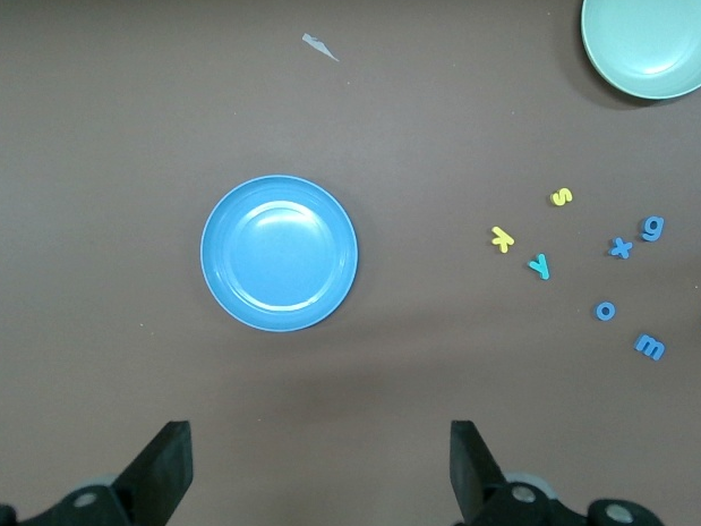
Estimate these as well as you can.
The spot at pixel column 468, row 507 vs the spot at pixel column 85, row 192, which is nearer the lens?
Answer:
spot at pixel column 468, row 507
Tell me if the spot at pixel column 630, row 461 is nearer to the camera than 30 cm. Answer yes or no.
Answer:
No.
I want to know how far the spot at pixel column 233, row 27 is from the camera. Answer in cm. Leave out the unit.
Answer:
55.1
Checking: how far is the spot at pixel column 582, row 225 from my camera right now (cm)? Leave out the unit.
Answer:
58.0
